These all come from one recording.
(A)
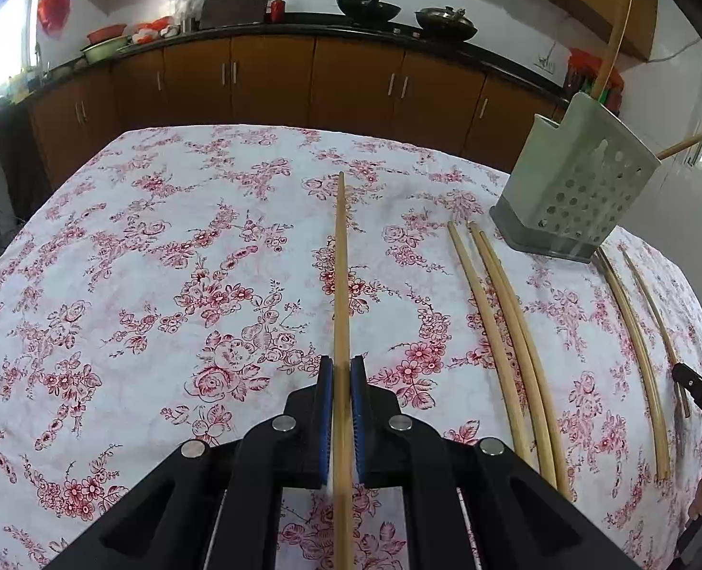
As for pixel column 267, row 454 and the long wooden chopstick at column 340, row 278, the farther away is the long wooden chopstick at column 340, row 278.
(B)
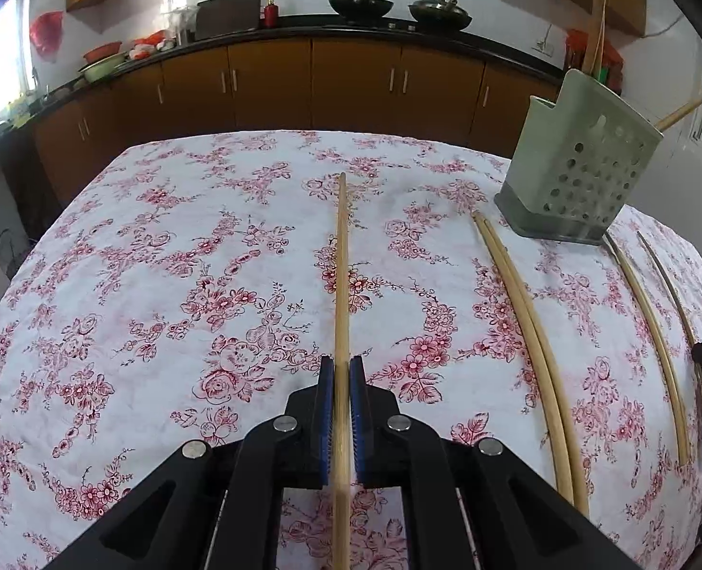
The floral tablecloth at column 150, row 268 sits 16.1 cm from the camera.
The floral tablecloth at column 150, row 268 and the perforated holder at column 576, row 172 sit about 31.1 cm from each other.
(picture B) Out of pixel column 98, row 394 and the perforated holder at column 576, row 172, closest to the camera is pixel column 98, row 394.
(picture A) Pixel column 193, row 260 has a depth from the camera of 15.8 cm.
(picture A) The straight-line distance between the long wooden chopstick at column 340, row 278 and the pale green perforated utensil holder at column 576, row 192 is 19.7 cm.
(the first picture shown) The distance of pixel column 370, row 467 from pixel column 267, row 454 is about 2.5 cm.
